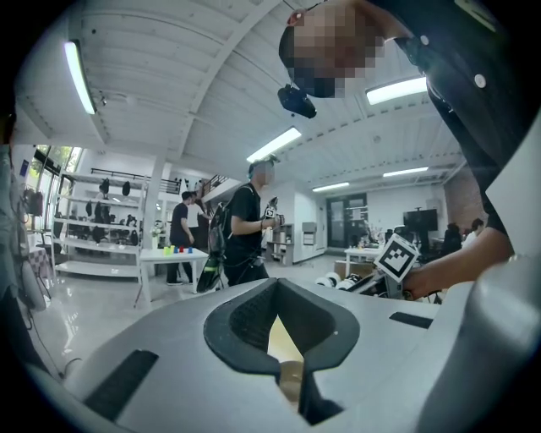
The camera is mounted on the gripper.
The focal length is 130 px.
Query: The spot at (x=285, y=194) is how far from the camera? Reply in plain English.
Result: The spot at (x=285, y=194) is at a depth of 417.3 centimetres.
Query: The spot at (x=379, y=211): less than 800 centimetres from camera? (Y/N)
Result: Y
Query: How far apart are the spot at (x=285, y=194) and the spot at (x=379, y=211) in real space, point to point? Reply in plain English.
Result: The Euclidean distance from the spot at (x=285, y=194) to the spot at (x=379, y=211) measures 364.5 centimetres.
